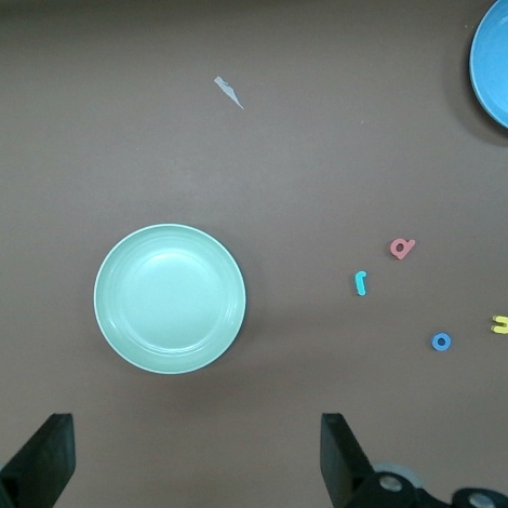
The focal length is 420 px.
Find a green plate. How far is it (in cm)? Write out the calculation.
Position in the image: (169, 299)
Endpoints: (93, 299), (245, 299)
Apparent size = 245 - 93 = 152 px
Physical size ≈ 19.7 cm
Distance = focal length * physical size / apparent size = 420 * 19.7 / 152 = 54.4 cm
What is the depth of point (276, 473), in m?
0.586
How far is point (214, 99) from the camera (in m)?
0.556
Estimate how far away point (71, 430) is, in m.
0.151
